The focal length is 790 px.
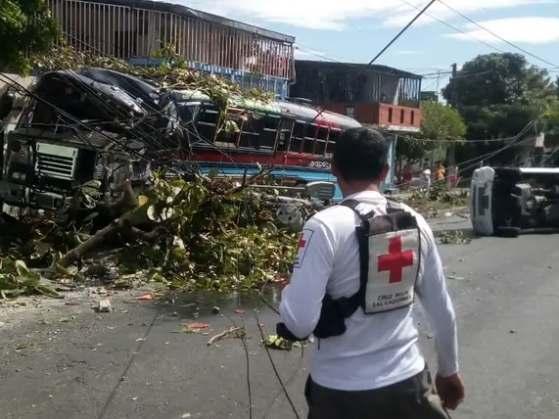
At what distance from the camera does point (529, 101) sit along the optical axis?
47879 millimetres

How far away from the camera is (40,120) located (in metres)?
13.3

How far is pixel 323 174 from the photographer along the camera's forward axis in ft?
58.6

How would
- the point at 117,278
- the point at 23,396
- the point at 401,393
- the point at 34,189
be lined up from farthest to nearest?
the point at 34,189, the point at 117,278, the point at 23,396, the point at 401,393

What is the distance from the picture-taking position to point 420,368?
296 centimetres

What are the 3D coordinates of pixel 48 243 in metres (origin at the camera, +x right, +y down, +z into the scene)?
(-3.38, 0.49, 11.55)

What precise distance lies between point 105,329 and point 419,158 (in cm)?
3616

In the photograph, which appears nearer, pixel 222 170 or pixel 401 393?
pixel 401 393

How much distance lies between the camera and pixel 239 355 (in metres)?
6.93

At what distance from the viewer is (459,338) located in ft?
25.5

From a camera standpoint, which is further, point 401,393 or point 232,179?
point 232,179

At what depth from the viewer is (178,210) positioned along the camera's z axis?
11321 mm

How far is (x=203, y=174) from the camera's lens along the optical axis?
12103mm

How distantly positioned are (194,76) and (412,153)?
28853 mm

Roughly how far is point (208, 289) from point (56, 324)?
2551mm

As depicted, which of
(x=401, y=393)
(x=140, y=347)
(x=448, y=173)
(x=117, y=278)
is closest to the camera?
(x=401, y=393)

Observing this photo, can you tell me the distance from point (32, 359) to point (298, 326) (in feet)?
15.0

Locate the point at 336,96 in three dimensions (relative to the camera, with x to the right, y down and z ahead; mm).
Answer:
(2800, -5580, 38803)

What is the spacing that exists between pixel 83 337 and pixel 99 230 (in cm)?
455

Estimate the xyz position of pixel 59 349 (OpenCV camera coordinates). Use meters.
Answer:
(-1.95, 1.23, 7.01)

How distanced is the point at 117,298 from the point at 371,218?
23.2ft

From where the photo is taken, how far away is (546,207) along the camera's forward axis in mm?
18119

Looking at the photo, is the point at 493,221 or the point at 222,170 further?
the point at 493,221
